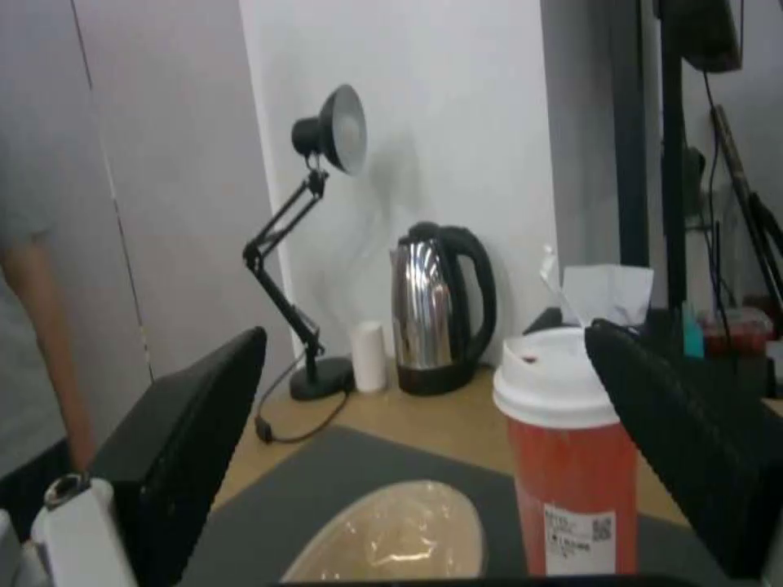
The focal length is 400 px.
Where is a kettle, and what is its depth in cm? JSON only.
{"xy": [441, 311], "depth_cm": 72.2}
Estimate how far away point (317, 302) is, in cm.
115.9
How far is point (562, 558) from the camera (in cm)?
23.5
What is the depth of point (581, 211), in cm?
75.4
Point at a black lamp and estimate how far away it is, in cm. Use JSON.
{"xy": [305, 137], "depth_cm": 73.5}
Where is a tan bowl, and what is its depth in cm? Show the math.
Position in the image: (392, 539)
Edge pixels: (317, 532), (482, 528)
Size in pixels = sqrt((482 - 317)^2 + (532 - 528)^2) = 165 px
True size: about 14.8 cm
Depth = focal length * true size / size in pixels = 400 * 14.8 / 165 = 35.9 cm
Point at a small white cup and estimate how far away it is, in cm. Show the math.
Position in the image: (370, 354)
Edge pixels: (351, 359), (387, 355)
Size in pixels = sqrt((387 - 351)^2 + (359 - 355)^2) = 36 px
True size: about 7.1 cm
Depth = focal length * true size / size in pixels = 400 * 7.1 / 36 = 78.9 cm
